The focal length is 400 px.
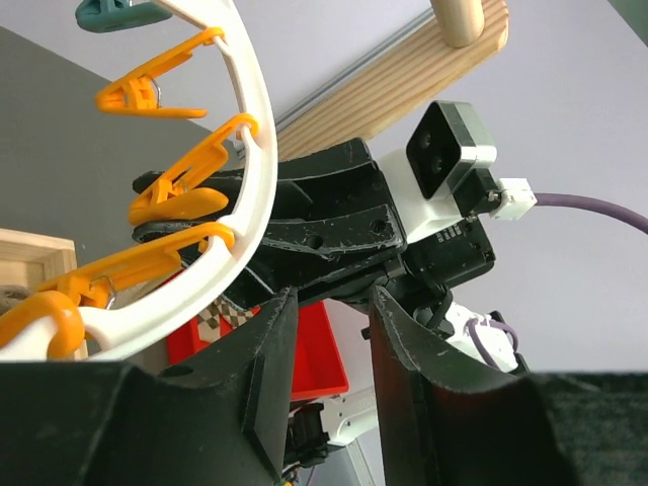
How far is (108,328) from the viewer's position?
0.095 meters

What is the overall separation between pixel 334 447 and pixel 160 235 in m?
0.560

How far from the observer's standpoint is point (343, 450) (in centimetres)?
89.1

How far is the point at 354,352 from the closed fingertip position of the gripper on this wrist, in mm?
873

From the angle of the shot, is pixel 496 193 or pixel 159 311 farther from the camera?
pixel 496 193

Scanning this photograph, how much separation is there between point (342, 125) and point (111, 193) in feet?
1.691

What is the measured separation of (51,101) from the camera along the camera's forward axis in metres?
0.650

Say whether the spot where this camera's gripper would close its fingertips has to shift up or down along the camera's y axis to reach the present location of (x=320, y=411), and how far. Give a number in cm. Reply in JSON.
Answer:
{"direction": "down", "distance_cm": 25.4}

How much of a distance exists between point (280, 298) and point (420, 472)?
0.250 feet

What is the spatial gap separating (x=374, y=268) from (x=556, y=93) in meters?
0.870

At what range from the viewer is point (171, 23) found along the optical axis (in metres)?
0.741

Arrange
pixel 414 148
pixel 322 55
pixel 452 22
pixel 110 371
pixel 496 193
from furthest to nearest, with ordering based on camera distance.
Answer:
pixel 322 55, pixel 452 22, pixel 414 148, pixel 496 193, pixel 110 371

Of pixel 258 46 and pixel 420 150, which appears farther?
pixel 258 46

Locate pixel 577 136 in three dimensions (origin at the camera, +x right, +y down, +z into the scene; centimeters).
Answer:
(53.2, -23.0, 83.8)

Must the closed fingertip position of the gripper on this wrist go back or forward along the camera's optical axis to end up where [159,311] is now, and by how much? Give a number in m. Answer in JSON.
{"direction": "back", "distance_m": 0.044}

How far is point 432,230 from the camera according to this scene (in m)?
0.232

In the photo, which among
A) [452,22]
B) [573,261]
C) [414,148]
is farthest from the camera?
[573,261]

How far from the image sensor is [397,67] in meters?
0.317

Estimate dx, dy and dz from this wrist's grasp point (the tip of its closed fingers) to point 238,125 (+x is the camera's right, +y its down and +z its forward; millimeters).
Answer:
(-39, -69, 18)

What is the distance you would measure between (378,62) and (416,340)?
11.47 inches

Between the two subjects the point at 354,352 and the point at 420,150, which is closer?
the point at 420,150

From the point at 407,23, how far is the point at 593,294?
0.750 meters

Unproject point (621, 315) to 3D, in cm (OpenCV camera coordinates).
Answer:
(57.5, 14.2, 77.0)

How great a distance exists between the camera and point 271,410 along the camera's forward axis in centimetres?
8.4

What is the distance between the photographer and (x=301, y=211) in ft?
0.737

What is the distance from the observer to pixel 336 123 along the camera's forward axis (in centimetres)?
33.2

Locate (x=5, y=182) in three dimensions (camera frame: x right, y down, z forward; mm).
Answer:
(-434, -82, 525)
